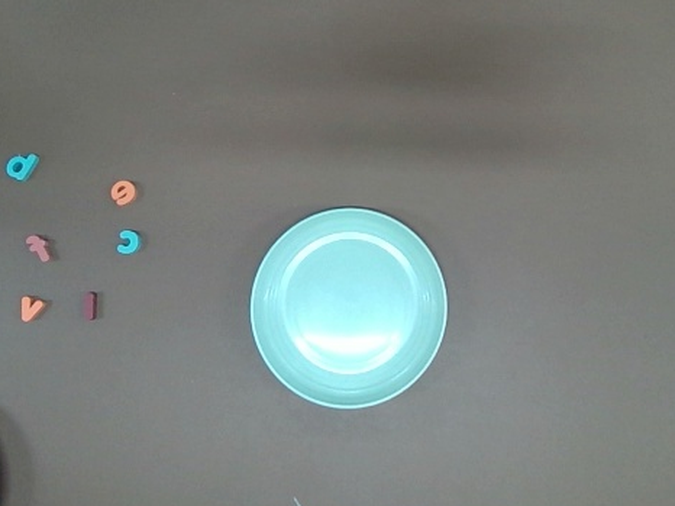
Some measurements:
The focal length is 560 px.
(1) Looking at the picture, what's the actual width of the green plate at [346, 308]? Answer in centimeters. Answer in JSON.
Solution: {"result_cm": 19.7}
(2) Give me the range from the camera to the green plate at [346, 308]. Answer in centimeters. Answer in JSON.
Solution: {"result_cm": 57.8}
